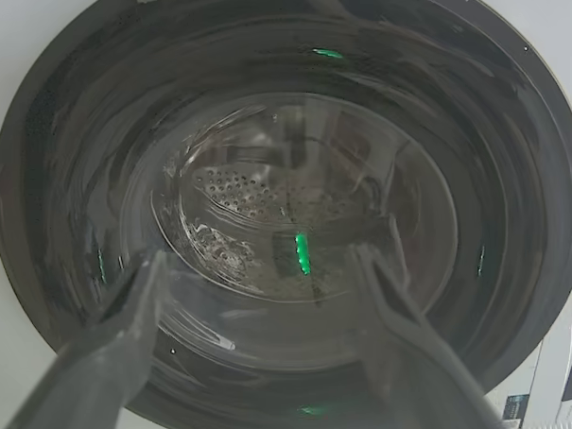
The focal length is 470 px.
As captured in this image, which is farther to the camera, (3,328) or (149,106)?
(3,328)

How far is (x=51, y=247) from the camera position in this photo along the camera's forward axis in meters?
0.410

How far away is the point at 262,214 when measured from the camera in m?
0.480

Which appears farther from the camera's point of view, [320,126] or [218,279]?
[218,279]

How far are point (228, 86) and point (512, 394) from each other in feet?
1.528

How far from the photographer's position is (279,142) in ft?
1.414

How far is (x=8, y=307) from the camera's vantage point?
1.594 ft

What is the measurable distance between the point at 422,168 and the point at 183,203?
232 millimetres

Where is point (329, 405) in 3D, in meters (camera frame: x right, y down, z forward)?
(0.047, 0.207, 0.493)

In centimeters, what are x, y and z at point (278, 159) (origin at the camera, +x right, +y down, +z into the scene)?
(-0.7, -5.3, 44.5)

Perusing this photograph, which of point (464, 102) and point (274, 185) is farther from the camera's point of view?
point (274, 185)

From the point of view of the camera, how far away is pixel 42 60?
331 millimetres

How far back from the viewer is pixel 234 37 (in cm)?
32.3

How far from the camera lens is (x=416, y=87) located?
34.4cm

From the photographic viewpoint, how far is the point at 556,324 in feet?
1.567

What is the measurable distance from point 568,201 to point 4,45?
45.6 centimetres

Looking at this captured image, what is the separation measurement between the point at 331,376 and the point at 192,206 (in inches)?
9.26

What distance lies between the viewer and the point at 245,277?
51.9 cm

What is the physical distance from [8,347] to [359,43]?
50.1 centimetres

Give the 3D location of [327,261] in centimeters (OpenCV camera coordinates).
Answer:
(4.5, 5.0, 49.8)

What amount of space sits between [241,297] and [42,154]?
0.852ft
